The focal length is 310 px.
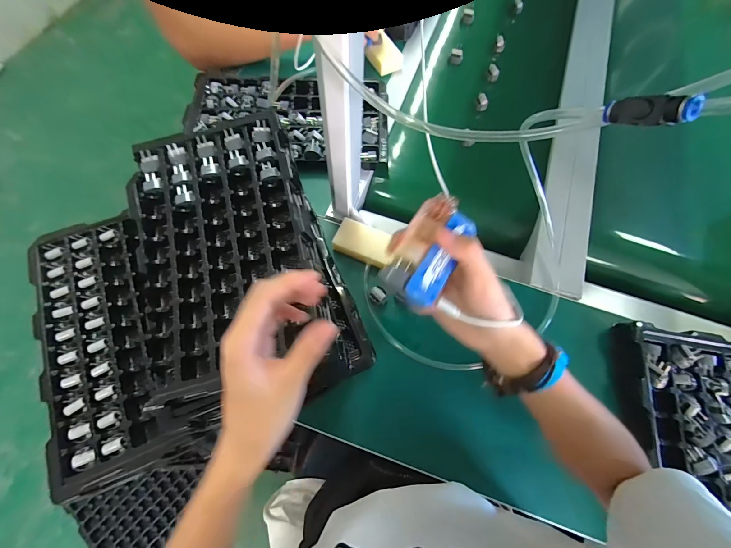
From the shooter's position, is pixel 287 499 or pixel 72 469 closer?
pixel 72 469

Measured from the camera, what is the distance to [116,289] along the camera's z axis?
1.471 feet

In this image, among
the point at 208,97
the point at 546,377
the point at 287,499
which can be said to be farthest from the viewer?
the point at 208,97

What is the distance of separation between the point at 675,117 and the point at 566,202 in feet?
1.307

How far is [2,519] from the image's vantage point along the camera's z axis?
1.244 m

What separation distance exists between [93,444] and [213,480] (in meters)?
0.270

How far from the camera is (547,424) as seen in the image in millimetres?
323

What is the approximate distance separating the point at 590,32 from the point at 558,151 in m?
0.383

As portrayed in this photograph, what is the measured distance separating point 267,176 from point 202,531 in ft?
1.193

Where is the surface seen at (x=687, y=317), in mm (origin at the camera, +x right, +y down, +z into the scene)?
(528, 71, 508)

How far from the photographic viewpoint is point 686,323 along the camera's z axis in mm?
507

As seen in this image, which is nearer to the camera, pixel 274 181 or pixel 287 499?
pixel 274 181

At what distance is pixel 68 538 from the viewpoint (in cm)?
96.4

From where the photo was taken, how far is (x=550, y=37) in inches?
28.24

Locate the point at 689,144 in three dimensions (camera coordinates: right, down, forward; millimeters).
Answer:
(669, -268, 642)

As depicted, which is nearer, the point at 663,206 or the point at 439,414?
the point at 439,414

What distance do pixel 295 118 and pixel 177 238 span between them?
30.1 cm

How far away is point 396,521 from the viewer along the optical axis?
0.936ft

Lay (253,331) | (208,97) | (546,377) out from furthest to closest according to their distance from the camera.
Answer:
(208,97) > (546,377) > (253,331)

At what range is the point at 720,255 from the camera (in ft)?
1.809

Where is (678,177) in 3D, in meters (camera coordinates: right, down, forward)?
(0.630, -0.194, 0.626)

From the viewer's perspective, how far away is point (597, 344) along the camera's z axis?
44.8 cm

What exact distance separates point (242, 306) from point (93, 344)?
35.6 centimetres
